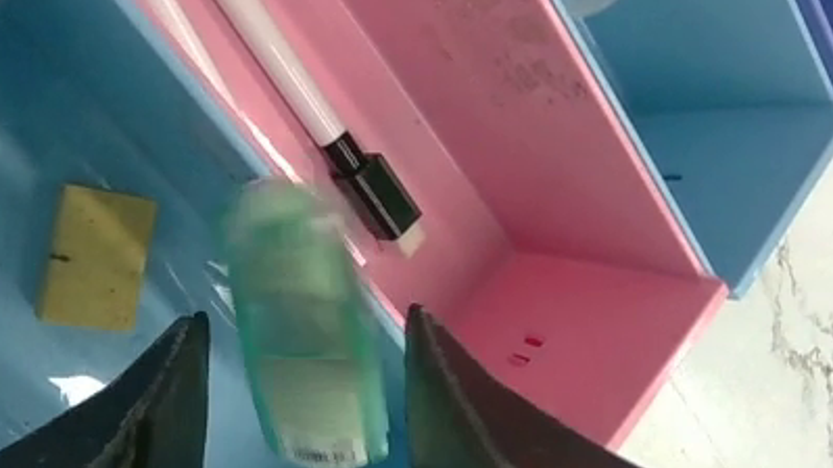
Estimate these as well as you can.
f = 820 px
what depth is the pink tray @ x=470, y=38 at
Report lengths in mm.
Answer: 202mm from the camera.
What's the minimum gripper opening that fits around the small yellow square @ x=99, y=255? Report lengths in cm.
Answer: The small yellow square @ x=99, y=255: about 2.3cm.
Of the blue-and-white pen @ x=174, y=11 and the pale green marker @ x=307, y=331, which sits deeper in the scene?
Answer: The blue-and-white pen is deeper.
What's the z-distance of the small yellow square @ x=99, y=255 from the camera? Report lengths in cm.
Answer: Roughly 18.9cm from the viewpoint.
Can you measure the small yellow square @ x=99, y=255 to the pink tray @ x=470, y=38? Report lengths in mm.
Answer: Approximately 104mm.
